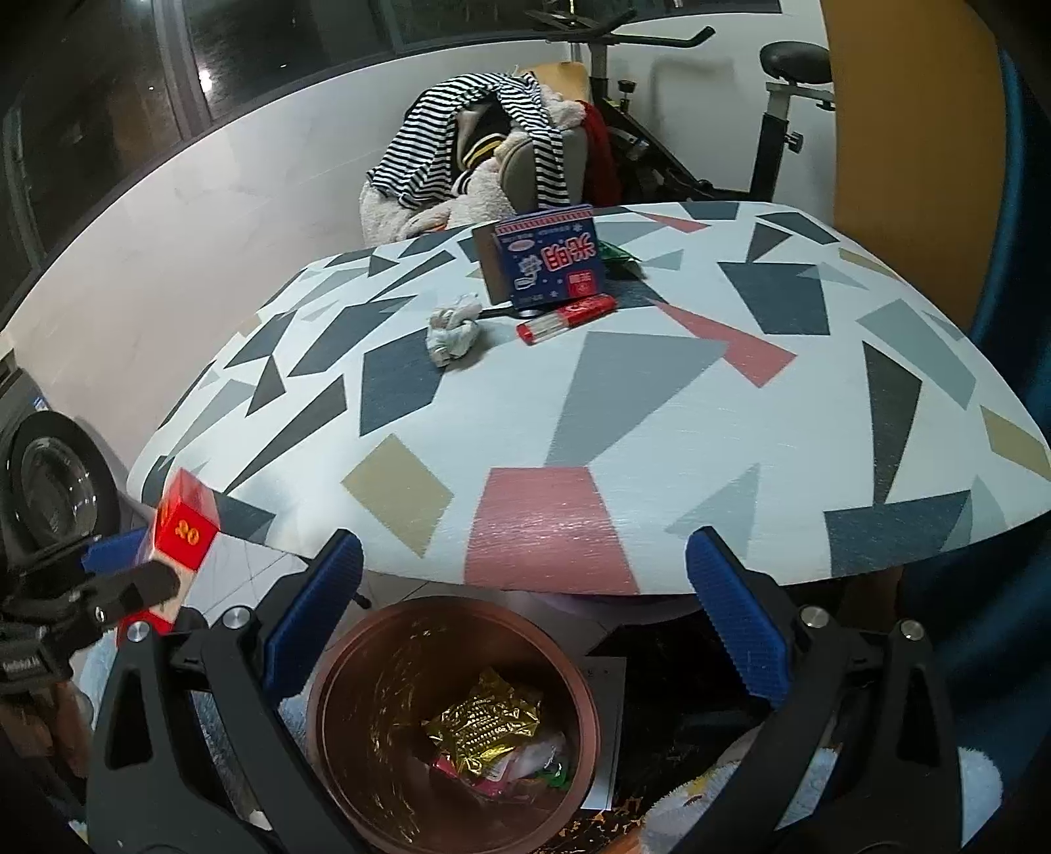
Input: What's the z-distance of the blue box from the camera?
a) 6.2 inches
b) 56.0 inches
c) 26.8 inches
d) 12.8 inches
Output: d
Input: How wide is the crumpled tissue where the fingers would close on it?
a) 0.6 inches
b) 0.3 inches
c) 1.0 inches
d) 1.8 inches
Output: d
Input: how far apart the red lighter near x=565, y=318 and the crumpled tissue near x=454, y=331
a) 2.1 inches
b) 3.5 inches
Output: b
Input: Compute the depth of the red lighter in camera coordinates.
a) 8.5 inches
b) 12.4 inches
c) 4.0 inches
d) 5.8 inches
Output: b
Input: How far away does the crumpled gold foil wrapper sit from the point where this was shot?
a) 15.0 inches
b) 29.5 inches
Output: a
